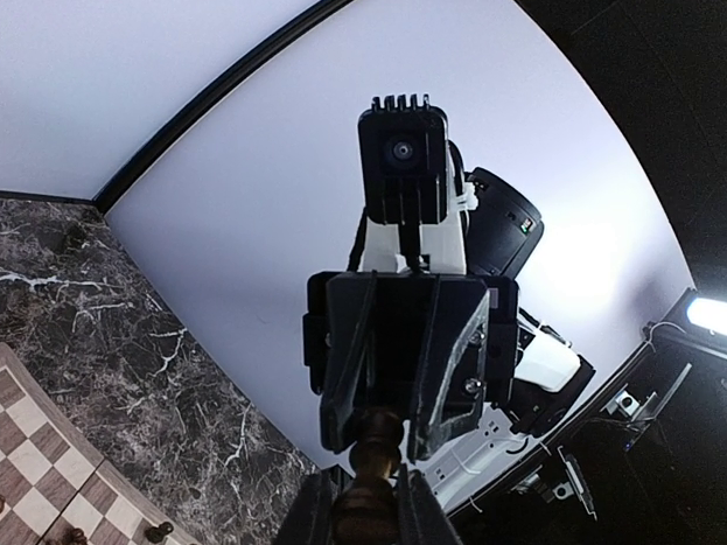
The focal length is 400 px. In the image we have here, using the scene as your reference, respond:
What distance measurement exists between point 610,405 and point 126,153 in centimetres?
115.3

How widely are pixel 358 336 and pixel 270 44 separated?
73.1 centimetres

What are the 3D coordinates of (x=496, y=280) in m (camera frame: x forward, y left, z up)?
(0.185, -0.064, -0.004)

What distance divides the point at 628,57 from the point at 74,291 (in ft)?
9.891

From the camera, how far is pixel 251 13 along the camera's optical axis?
1.829ft

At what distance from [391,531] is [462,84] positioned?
2.592 feet

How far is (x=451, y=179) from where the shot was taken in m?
0.170

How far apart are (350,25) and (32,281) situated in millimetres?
709

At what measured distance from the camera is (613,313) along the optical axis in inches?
29.76

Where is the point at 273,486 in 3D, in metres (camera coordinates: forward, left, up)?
(0.528, 0.132, -0.317)

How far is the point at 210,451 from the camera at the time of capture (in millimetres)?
471

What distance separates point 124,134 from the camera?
23.11 inches

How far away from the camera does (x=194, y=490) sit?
1.261 feet

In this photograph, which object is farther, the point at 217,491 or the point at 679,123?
the point at 679,123

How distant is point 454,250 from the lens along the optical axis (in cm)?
19.2

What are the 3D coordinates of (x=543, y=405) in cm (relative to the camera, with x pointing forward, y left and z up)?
(44.9, -22.5, -16.5)

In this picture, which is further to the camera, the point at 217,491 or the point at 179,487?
the point at 217,491

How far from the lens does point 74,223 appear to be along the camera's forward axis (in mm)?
526

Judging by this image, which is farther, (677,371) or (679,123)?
(679,123)

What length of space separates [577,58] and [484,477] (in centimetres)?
243.8

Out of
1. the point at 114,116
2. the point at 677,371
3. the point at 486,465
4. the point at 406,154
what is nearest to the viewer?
the point at 406,154

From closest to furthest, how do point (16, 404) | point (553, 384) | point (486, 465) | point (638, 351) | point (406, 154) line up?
1. point (406, 154)
2. point (16, 404)
3. point (553, 384)
4. point (486, 465)
5. point (638, 351)

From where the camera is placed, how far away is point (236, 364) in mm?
736
